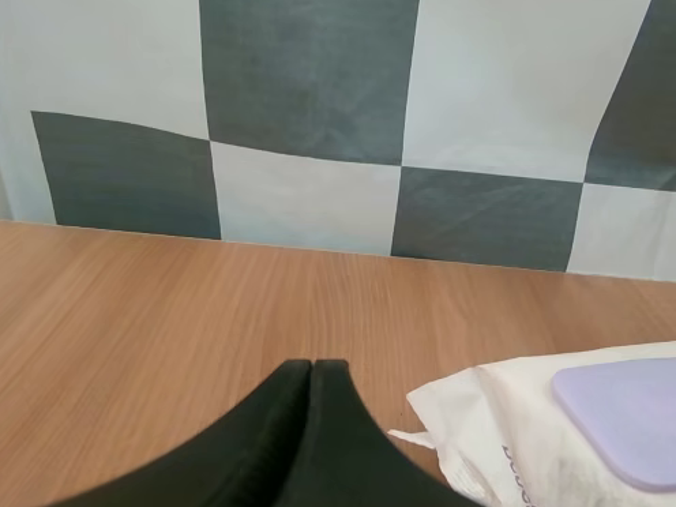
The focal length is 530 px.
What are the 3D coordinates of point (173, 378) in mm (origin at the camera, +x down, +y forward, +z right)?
(75, 321, -97)

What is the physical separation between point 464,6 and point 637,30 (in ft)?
0.40

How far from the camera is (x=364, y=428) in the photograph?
0.291 feet

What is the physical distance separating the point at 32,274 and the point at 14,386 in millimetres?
128

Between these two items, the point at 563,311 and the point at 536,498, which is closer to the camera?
the point at 536,498

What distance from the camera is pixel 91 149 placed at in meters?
0.46

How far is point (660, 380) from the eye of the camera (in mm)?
219

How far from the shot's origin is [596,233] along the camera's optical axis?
0.44 m

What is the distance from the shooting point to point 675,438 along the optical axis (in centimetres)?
19.0

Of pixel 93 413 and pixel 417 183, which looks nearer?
pixel 93 413

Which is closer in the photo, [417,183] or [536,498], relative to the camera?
[536,498]

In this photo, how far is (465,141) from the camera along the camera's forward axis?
42.0cm

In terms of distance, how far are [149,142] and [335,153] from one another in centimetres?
15.3

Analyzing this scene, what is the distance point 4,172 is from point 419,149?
1.183 ft

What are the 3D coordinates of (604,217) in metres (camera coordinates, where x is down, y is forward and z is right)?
(-0.031, 0.438, 0.228)

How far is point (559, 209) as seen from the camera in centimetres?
43.7

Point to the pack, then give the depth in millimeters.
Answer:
(616,472), 179 millimeters

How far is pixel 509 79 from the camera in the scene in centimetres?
39.4
